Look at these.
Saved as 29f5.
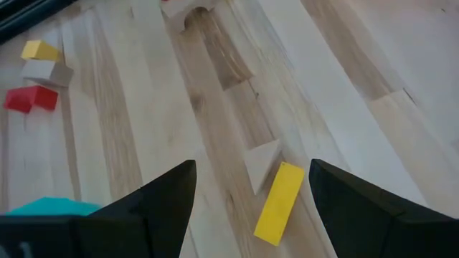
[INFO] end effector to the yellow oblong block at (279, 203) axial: 8.5 centimetres.
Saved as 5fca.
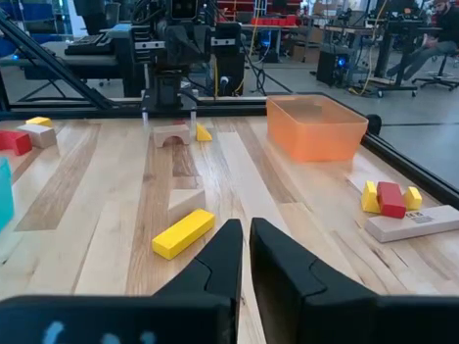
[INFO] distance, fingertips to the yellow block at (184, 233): 23.0 centimetres.
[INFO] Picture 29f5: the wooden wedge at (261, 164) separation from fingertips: 11.4 centimetres.
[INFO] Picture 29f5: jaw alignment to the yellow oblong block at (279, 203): Right: 3.3 centimetres; down: 8.5 centimetres.
